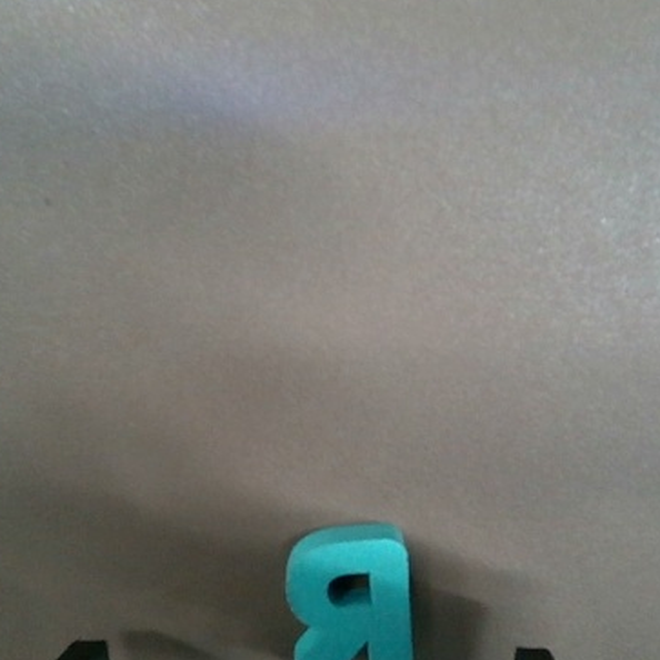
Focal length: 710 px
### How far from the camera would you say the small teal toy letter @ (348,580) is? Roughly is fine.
Roughly 15 centimetres from the viewpoint.

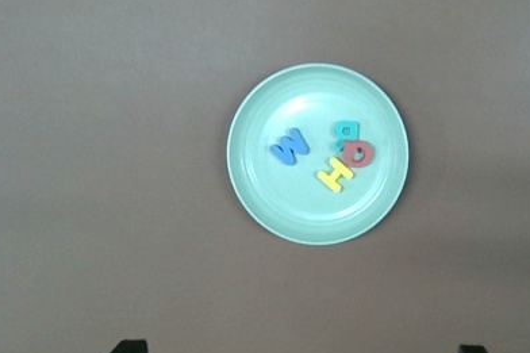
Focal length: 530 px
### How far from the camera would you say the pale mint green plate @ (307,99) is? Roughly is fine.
Roughly 59 centimetres from the viewpoint.

